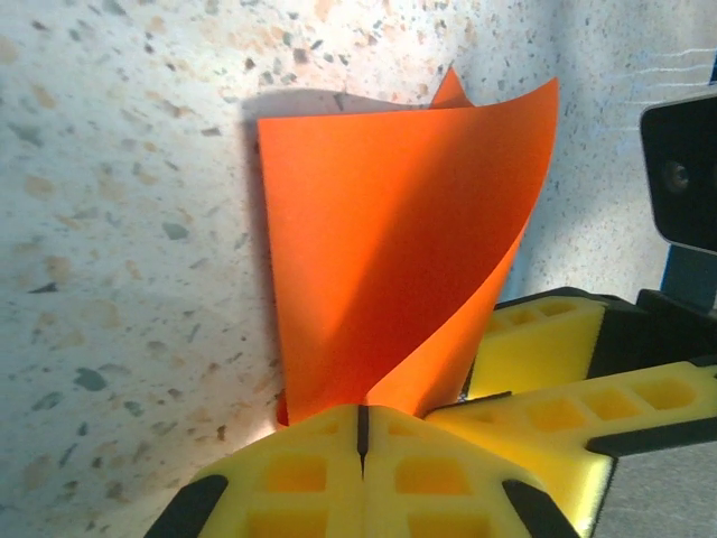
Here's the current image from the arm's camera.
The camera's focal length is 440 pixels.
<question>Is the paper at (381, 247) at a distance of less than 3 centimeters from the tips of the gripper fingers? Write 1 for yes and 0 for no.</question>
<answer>0</answer>
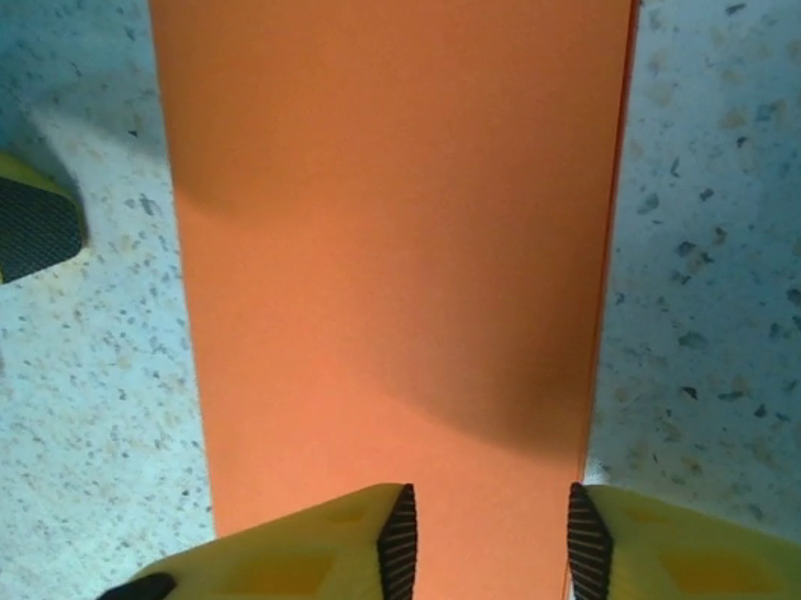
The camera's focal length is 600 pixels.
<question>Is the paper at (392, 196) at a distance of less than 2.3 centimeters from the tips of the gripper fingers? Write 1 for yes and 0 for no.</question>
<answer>0</answer>
